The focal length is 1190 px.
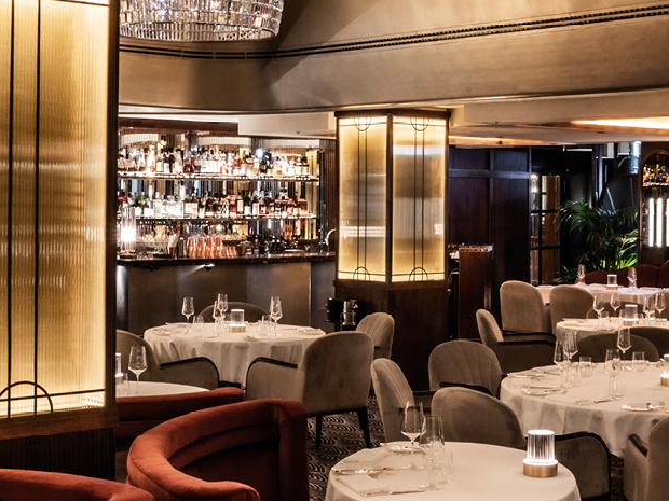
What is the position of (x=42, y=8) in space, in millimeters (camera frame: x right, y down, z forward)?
(-1016, -847, 4149)

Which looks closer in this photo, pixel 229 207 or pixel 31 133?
pixel 31 133

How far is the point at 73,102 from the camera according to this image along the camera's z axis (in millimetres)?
4214

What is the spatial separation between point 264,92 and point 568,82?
157 inches

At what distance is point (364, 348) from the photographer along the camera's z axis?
8.66 m

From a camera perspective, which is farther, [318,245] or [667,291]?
[318,245]

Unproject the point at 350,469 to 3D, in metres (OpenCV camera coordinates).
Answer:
(0.06, 0.85, 4.64)

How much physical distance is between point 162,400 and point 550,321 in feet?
26.7

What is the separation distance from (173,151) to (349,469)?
10.1m

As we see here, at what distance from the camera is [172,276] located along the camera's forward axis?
12.4 m

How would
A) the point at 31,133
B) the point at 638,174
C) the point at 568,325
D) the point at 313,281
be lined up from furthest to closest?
the point at 638,174, the point at 313,281, the point at 568,325, the point at 31,133

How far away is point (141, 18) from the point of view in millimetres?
6160

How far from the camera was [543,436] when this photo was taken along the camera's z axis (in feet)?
15.1

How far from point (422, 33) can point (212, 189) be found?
4689mm

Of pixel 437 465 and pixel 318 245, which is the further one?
pixel 318 245

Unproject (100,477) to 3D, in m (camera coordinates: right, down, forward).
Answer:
(-0.82, 0.80, 4.27)

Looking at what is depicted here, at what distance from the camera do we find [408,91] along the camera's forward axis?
1093cm

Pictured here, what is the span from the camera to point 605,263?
18.8m

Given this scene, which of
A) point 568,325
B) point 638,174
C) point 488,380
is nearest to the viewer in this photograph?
point 488,380

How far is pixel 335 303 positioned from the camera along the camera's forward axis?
11970mm

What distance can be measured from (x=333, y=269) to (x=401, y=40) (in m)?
3.33

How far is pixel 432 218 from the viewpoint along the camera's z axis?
41.1ft

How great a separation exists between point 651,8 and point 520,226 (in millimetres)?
11108
